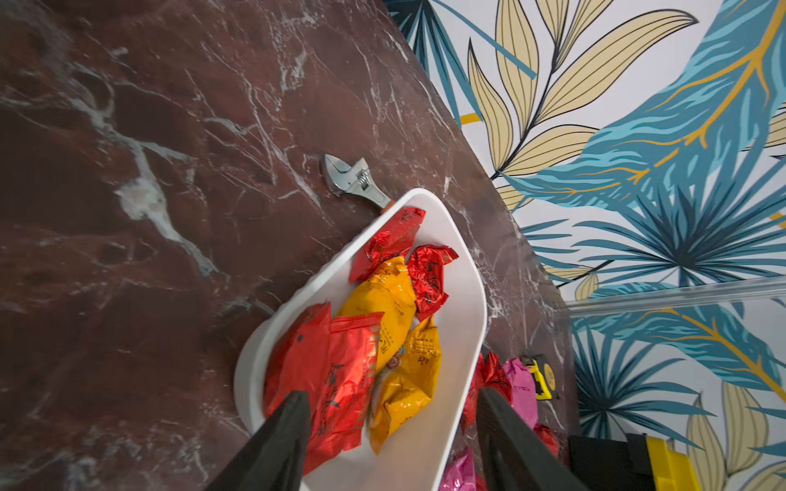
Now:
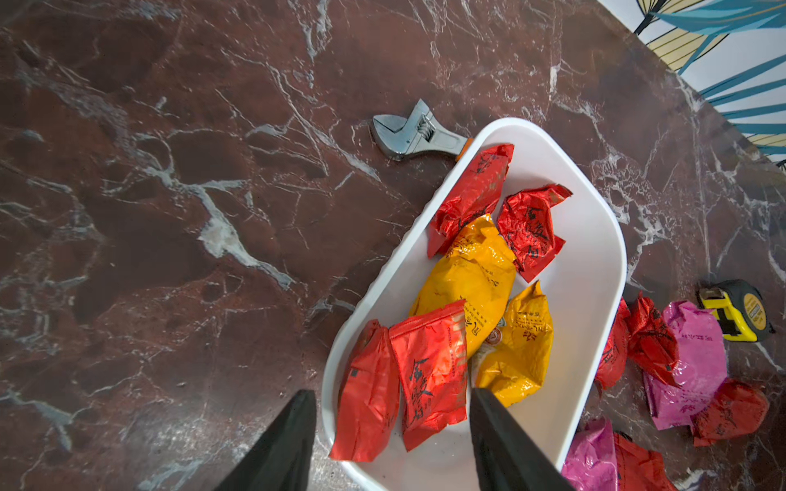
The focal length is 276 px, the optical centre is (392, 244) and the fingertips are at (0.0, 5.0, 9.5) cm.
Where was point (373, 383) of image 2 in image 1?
[312, 354]
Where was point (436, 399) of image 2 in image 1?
[340, 413]
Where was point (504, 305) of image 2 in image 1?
[406, 334]
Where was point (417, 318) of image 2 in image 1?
[345, 320]
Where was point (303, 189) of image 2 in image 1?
[248, 187]
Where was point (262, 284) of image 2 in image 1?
[178, 262]
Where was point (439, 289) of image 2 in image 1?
[360, 305]
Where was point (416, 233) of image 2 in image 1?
[347, 255]
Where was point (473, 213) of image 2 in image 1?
[391, 253]
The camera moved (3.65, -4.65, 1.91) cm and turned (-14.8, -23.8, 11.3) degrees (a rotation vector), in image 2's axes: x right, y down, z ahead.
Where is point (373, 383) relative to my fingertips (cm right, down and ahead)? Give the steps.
In image 1: (312, 354)
Lens distortion: small
Corrected for the turn = (312, 354) rotated by (14.8, 23.8, -11.3) degrees = (445, 277)
Disparity in y = 277 − 383 = -106 px
Pixels from centre = 277 − 244 = 33 px
Depth = (focal length × move down − pixels from centre × move ahead) ÷ disparity = (276 × (-4.65) − 33 × 1.91) ÷ (-106) = (-1283.4 − 63.03) ÷ (-106) = -1346.43 ÷ (-106) = 12.7 cm
Right of the camera ≈ -0.9 cm
Down from the camera ≈ 5.9 cm
From the fingertips = (right, down, depth) − fingertips = (-0.9, 5.9, 12.7) − (0.0, 5.0, 9.5) = (-0.9, 0.9, 3.2) cm
Would closing now pinch that exact spot? no
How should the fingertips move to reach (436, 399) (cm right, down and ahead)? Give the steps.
In image 1: (340, 413)
Lens distortion: small
Corrected for the turn = (340, 413) rotated by (14.8, 23.8, -11.3) degrees = (481, 325)
Disparity in y = 325 − 399 = -74 px
Pixels from centre = 325 − 244 = 81 px
Depth = (focal length × move down − pixels from centre × move ahead) ÷ disparity = (276 × (-4.65) − 81 × 1.91) ÷ (-74) = (-1283.4 − 154.71) ÷ (-74) = -1438.11 ÷ (-74) = 19.4 cm
Right of the camera ≈ 3.2 cm
Down from the camera ≈ 10.2 cm
From the fingertips = (right, down, depth) − fingertips = (3.2, 10.2, 19.4) − (0.0, 5.0, 9.5) = (3.2, 5.2, 9.9) cm
Would closing now pinch that exact spot? no
